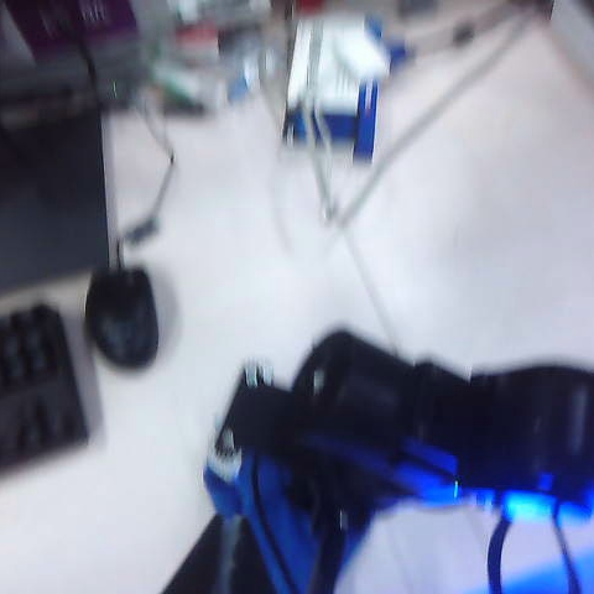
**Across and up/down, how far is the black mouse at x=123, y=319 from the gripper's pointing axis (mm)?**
Move 138 millimeters left and 178 millimeters down.

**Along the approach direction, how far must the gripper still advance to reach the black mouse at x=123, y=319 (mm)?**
360 millimeters in the pointing direction.

